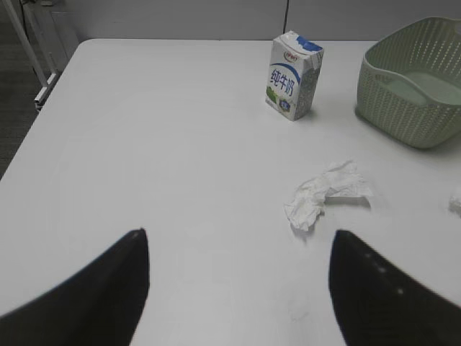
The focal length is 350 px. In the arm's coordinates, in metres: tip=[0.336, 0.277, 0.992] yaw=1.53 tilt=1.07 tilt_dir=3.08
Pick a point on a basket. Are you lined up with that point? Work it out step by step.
Basket: at (403, 116)
Where the gripper would land if it went straight down: below the image
Error right in the image: about 0.228 m
Error up in the image: about 0.300 m
Image right, in the arm's axes = (cos(yaw), sin(yaw)) = (cos(1.53), sin(1.53)) = (0.041, 0.999)
Image up, in the arm's axes = (-sin(yaw), cos(yaw)) = (-0.999, 0.041)
Move = error right * image right + error up * image up = 0.228 * (0.041, 0.999) + 0.300 * (-0.999, 0.041) = (-0.290, 0.240) m
Goal = tip + move = (0.336, 0.277) + (-0.290, 0.240) = (0.046, 0.517) m
Length of the move = sqrt((-0.290)^2 + 0.240^2) = 0.376 m
Lined up (within 0.02 m)? 0.376 >= 0.02, so no
